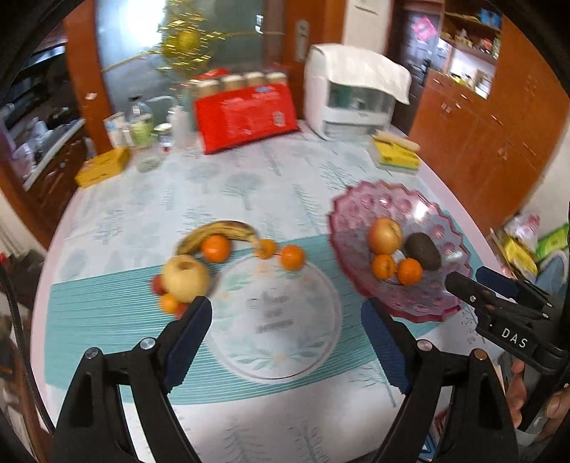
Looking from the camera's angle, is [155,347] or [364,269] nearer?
[155,347]

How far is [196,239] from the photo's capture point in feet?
1.09

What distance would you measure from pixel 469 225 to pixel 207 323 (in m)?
0.63

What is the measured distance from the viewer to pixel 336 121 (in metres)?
0.53

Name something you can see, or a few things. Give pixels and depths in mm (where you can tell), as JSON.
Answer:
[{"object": "banana", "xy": [217, 230], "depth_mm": 347}, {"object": "yellow apple", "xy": [185, 278], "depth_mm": 261}, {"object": "yellow tissue pack", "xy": [395, 153], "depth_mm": 497}, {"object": "yellow box", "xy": [103, 171], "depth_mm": 463}, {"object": "pink scalloped glass plate", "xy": [420, 199]}, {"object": "white appliance", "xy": [353, 96], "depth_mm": 493}]

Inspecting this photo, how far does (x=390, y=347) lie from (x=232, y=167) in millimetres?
507

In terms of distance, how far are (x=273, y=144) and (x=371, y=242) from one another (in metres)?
0.40

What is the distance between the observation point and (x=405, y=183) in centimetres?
50.2

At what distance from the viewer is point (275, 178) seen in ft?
1.56

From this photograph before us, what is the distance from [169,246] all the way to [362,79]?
591mm

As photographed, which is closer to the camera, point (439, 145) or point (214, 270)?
point (214, 270)

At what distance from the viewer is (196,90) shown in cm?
42.2

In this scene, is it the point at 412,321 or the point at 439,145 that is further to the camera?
the point at 439,145

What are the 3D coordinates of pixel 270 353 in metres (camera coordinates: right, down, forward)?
(-0.017, 0.150, 0.265)

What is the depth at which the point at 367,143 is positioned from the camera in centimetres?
61.7

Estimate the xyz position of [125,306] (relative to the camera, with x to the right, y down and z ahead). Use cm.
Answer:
(-26.1, 10.8, 28.2)

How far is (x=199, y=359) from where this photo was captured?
0.825ft

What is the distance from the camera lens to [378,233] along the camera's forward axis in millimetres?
325
